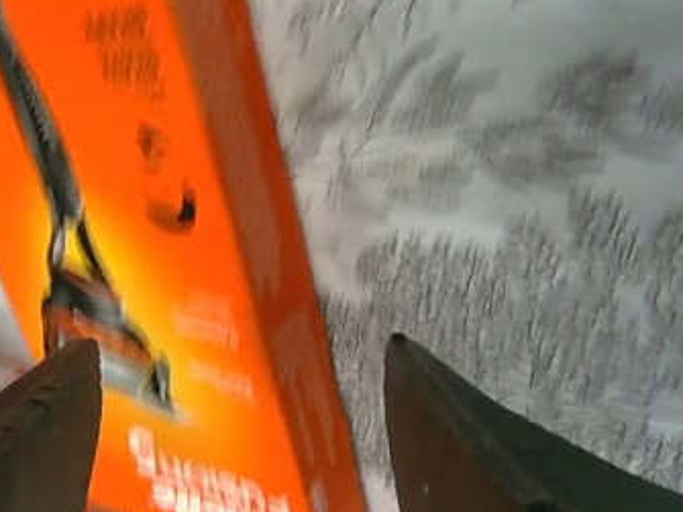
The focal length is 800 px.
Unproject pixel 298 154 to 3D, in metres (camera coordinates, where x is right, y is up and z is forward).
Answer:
(-0.011, 0.024, 0.192)

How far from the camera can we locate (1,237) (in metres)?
0.231

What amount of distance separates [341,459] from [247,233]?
79 millimetres

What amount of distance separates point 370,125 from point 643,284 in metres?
0.065

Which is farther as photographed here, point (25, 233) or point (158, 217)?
point (25, 233)

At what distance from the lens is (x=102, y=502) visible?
0.276m

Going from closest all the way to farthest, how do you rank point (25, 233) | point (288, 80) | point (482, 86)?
point (482, 86) → point (288, 80) → point (25, 233)

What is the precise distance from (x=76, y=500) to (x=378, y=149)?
99 mm

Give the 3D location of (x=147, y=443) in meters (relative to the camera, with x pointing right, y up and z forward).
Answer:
(-0.061, -0.059, 0.247)

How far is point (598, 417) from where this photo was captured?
0.189m

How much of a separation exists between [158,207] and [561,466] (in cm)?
12.7

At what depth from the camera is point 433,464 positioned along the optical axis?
0.112 meters

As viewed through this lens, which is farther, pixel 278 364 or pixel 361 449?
pixel 361 449

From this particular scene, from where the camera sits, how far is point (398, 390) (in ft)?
0.453

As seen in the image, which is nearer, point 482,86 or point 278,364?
point 482,86

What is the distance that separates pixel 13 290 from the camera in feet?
0.790

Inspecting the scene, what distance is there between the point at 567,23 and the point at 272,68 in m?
0.066

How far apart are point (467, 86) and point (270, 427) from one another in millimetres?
100

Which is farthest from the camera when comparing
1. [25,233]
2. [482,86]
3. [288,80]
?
[25,233]

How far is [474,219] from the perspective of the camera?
17.9cm

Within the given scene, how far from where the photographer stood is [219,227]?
183 mm

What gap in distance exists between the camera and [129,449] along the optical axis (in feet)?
0.831

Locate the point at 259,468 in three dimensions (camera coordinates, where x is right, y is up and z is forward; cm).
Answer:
(-2.3, -5.8, 22.0)
